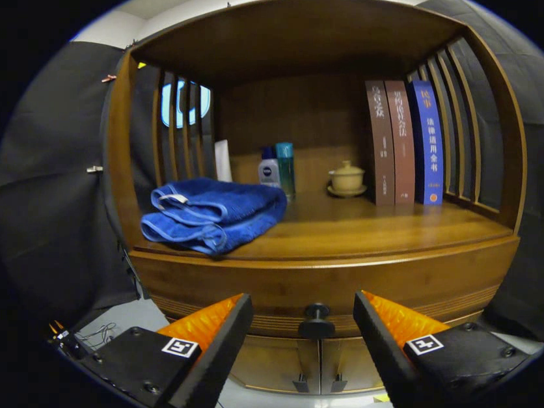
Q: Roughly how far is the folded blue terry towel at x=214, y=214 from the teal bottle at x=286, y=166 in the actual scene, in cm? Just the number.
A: 24.9
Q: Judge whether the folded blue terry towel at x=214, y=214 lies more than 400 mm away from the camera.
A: Nope.
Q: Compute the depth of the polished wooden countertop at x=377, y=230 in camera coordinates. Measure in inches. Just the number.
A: 9.4
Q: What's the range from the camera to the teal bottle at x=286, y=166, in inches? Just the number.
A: 18.0
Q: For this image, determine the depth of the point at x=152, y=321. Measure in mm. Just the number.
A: 900
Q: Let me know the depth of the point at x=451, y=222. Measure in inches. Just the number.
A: 8.3
